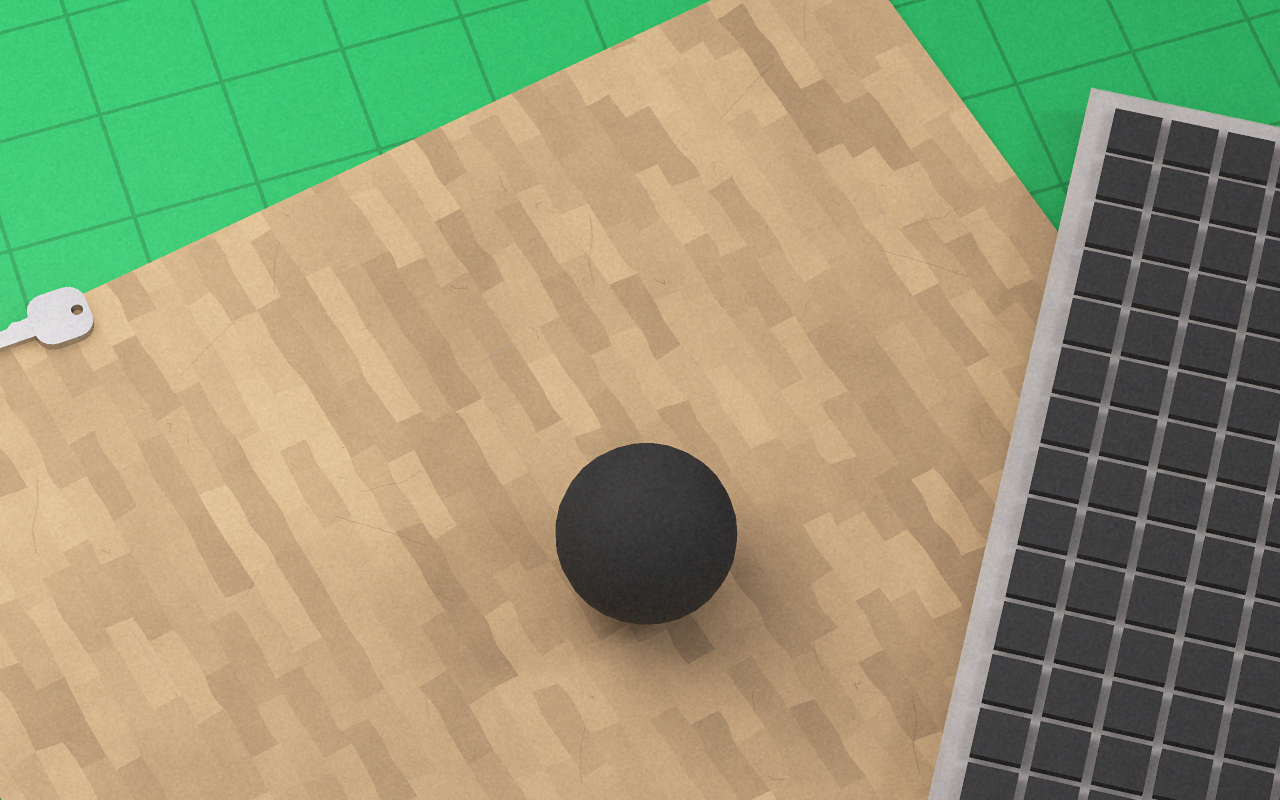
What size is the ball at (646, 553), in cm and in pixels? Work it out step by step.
True size ~ 5.6 cm
Opposite edges: (646, 443), (646, 624)
Size in the image = 624 - 443 = 181 px
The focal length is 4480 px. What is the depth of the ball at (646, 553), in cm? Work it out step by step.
Depth = focal length * true size / size in the image = 4480 * 5.6 / 181 = 138.6 cm
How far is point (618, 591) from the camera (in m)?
1.373
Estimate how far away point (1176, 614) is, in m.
1.396
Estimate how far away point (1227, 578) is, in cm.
140.3
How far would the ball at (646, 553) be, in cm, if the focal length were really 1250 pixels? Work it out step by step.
Depth = focal length * true size / size in the image = 1250 * 5.6 / 181 = 38.7 cm
